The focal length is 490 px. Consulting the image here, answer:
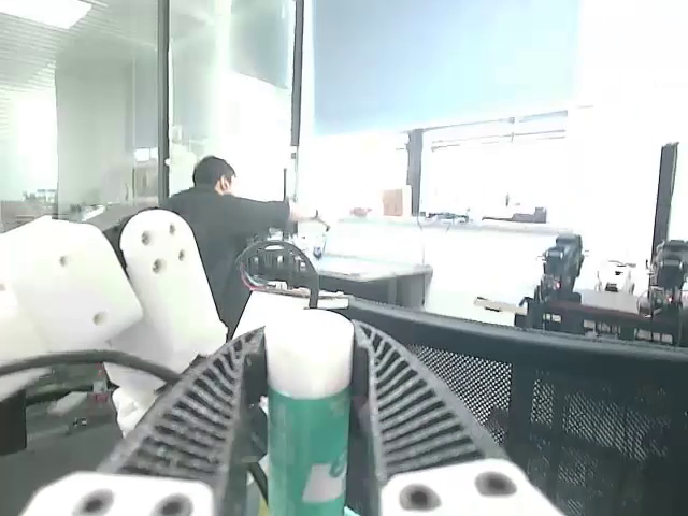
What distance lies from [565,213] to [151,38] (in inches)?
82.59

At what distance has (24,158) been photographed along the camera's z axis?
215.6 centimetres

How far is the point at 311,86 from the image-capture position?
279.1cm

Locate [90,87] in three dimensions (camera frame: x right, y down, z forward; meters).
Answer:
(-1.152, -0.769, 2.278)

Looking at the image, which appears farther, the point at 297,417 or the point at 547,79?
the point at 547,79

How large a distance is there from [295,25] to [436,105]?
112.3 centimetres

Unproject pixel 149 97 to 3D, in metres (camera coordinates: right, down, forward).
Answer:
(-0.940, -0.776, 2.442)

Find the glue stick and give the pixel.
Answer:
(310, 441)

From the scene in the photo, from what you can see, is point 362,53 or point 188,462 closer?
point 188,462

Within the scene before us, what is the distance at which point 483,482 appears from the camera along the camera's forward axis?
0.249ft

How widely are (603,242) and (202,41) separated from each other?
2183mm

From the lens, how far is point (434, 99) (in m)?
2.278

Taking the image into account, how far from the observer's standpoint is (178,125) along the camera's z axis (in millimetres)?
2591

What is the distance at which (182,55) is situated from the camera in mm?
2558

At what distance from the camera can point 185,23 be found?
2.541 metres

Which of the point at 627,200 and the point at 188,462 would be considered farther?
the point at 627,200

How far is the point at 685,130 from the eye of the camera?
1.707 metres

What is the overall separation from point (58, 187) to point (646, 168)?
2.463 meters
